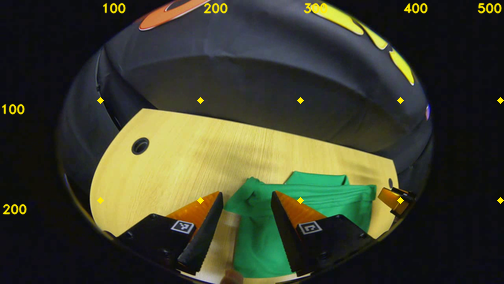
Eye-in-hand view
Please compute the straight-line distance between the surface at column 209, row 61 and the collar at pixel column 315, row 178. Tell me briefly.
roughly 31.9 cm

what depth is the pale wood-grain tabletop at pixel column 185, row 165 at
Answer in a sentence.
It's roughly 21.0 cm from the lens.

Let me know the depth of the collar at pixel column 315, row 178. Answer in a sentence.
It's about 21.4 cm away.

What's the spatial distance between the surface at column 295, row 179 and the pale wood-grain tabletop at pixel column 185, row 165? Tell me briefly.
Best guess: 20.7 cm.

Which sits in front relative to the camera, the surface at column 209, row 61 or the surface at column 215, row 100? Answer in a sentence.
I'd say the surface at column 209, row 61.

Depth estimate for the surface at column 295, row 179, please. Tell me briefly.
21.3 cm, roughly.

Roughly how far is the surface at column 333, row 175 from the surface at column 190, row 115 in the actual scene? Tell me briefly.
Approximately 38.4 cm.

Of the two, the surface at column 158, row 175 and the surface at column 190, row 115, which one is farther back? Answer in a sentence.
The surface at column 190, row 115 is further away.

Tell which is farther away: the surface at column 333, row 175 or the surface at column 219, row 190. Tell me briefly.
The surface at column 333, row 175.

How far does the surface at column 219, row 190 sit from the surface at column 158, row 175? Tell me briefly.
About 12.5 cm, straight-line.

